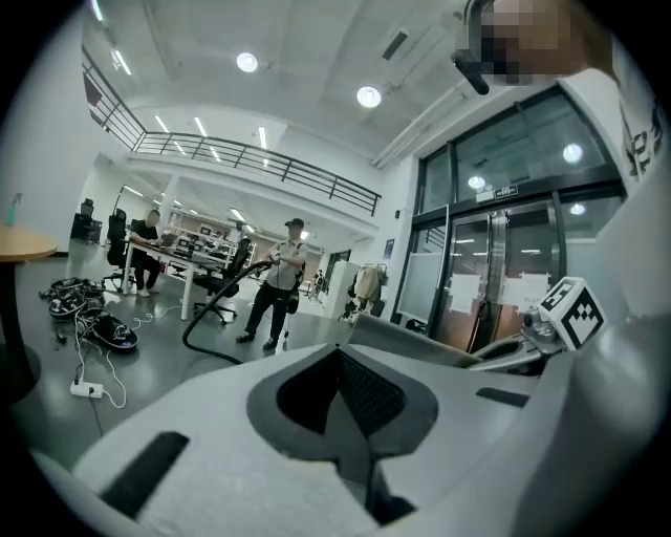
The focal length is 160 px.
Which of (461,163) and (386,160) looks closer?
(461,163)

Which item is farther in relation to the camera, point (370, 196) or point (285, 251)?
point (370, 196)

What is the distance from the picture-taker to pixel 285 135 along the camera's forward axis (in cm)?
372.0

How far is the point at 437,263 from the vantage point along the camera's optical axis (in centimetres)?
253.5

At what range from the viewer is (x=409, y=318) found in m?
2.91

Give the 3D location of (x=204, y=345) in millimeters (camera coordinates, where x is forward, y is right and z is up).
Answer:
(1250, -1337, -808)

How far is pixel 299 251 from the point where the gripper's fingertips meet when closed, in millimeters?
1748

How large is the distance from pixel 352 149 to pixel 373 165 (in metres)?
0.84

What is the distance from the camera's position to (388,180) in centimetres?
427.3

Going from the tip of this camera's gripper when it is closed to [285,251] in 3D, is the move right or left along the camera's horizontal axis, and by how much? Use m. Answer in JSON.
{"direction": "left", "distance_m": 0.584}

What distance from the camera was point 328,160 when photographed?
406.6 centimetres

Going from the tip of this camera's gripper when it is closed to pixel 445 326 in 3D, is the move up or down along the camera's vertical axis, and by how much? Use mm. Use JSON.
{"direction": "down", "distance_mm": 869}

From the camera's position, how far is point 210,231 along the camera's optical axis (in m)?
3.19

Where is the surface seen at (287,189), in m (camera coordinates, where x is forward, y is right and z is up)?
(3.430, -1.116, 1.849)

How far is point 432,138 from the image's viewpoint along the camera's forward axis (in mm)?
2700

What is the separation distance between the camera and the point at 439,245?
2.63 meters

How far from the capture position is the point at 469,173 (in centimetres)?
220.4

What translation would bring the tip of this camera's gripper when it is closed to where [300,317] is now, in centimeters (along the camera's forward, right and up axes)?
(329.2, -78.3, -107.1)

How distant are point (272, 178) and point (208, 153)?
2264 millimetres

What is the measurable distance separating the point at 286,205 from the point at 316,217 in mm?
847

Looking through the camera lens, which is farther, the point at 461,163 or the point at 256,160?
the point at 256,160

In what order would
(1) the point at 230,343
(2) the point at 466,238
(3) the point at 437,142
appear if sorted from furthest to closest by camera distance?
(3) the point at 437,142 → (2) the point at 466,238 → (1) the point at 230,343

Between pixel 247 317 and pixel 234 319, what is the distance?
0.975 ft

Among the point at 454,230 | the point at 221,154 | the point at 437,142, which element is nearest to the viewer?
the point at 454,230

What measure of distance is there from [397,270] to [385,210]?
1.84m

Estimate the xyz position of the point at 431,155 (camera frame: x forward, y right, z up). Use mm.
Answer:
(3181, 2481, 2875)

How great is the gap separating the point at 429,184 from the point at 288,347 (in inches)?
174.13
